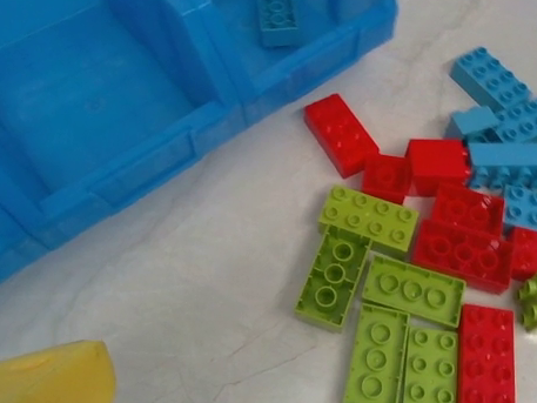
Q1. am i left of the lime green lego near 375,376
[a] Yes [b] No
A1. [a] Yes

Q2. how much distance between gripper fingers and the red lego near 334,123
[a] 27.8 cm [b] 15.2 cm
A2. [a] 27.8 cm

Q3. Would the blue brick near 492,86 remain out ahead of the end effector after it moves 60 cm forward?
[a] Yes [b] No
A3. [b] No

Q4. How far apart sideways are the gripper tips and the blue brick near 492,86, and in what direction?
[a] 12.6 cm right [b] 12.6 cm left
A4. [a] 12.6 cm right

Q5. how far sideways is the lime green brick near 388,223 from the tool tip
[a] 3.4 cm right [b] 3.4 cm left
A5. [a] 3.4 cm right

Q6. How far must you still advance to be level with the lime green lego near 375,376?
[a] 50.3 cm [b] 13.1 cm [c] 25.6 cm
A6. [b] 13.1 cm

Q7. To point my fingers straight at the lime green lego near 375,376, up or down in my image?
[a] up [b] down
A7. [b] down

